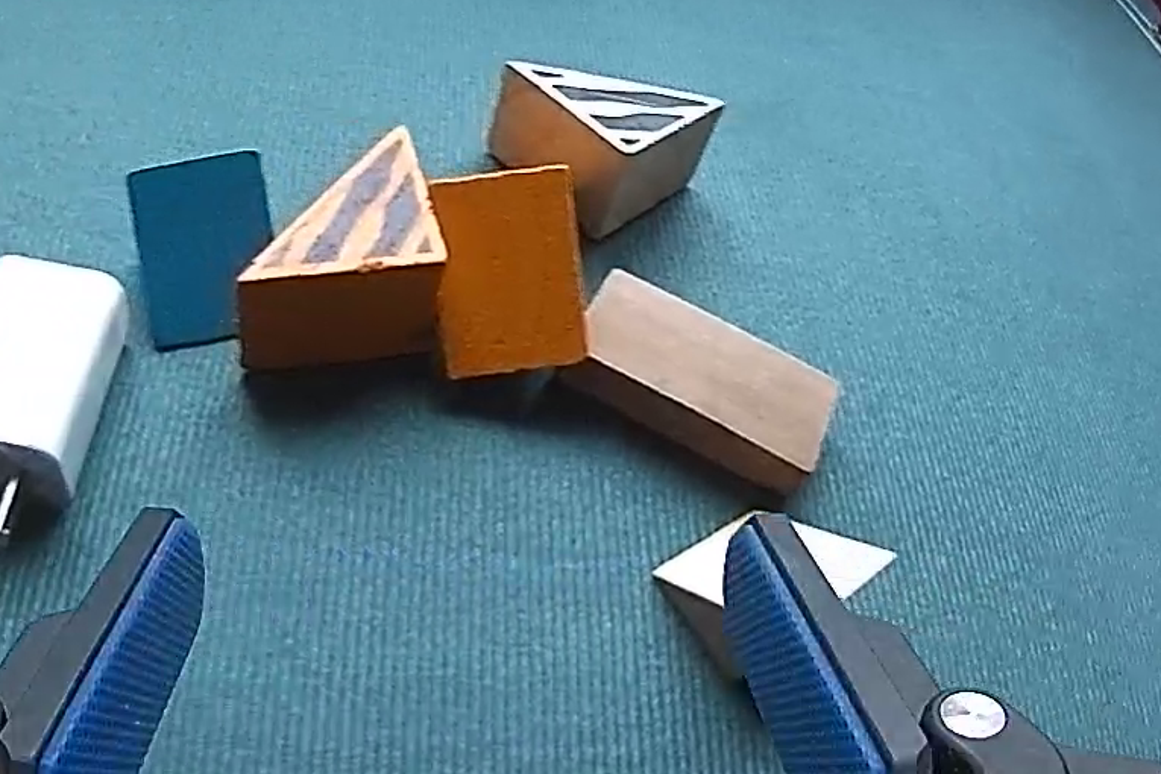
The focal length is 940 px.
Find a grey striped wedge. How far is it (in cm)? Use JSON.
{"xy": [609, 138], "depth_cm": 21.6}
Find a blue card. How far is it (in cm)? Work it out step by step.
Location: (202, 245)
Opposite edges: (192, 160), (220, 342)
Apparent size = sqrt((220 - 192)^2 + (342 - 160)^2) = 184 px
True size ≈ 3.9 cm
Distance = focal length * true size / apparent size = 940 * 3.9 / 184 = 19.9 cm
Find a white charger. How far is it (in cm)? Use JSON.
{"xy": [25, 381], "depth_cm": 16.0}
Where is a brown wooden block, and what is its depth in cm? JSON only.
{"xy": [707, 374], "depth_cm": 19.4}
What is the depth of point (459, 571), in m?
0.17
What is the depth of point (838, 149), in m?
0.28
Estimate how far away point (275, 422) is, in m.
0.19
